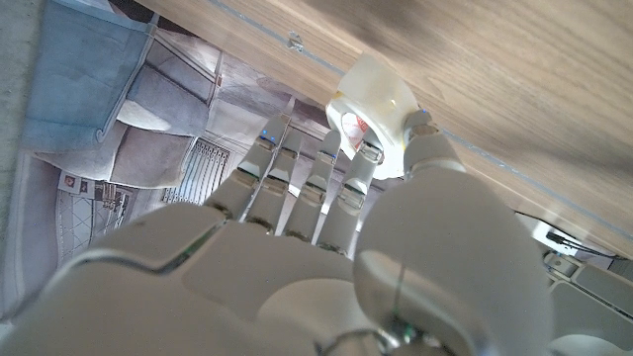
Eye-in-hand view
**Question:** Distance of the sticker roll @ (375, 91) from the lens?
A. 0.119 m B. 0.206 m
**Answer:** A

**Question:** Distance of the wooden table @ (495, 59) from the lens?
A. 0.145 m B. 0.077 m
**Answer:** A

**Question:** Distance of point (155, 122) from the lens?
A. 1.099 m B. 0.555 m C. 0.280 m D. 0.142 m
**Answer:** B

